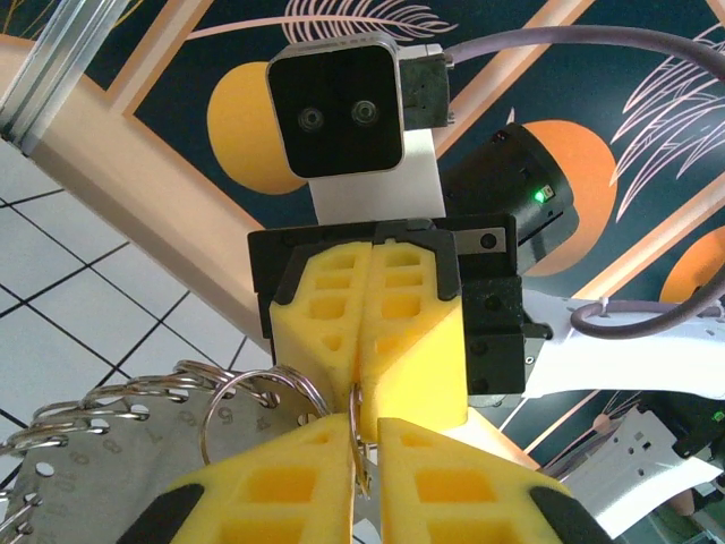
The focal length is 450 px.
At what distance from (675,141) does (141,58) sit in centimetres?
73.8

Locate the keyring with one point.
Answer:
(263, 377)

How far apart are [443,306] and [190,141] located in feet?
2.006

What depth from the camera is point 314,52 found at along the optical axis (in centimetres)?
13.9

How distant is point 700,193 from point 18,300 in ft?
2.795

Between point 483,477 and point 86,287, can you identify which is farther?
point 86,287

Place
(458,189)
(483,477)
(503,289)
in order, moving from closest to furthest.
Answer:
(483,477) → (503,289) → (458,189)

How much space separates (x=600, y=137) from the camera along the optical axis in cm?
61.8

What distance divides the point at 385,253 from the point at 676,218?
698mm

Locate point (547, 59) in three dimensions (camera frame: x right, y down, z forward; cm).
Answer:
(24.6, -28.2, 58.3)

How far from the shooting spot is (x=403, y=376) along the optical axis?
98 mm

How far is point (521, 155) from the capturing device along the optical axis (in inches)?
8.87

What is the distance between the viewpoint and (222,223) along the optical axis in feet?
2.198

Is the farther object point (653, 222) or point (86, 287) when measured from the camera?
point (653, 222)

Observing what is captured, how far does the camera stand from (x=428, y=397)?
0.104 meters

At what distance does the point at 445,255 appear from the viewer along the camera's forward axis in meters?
0.132

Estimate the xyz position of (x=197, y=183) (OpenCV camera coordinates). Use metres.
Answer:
(-0.236, -0.133, 0.648)

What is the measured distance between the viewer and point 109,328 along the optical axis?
0.461 m
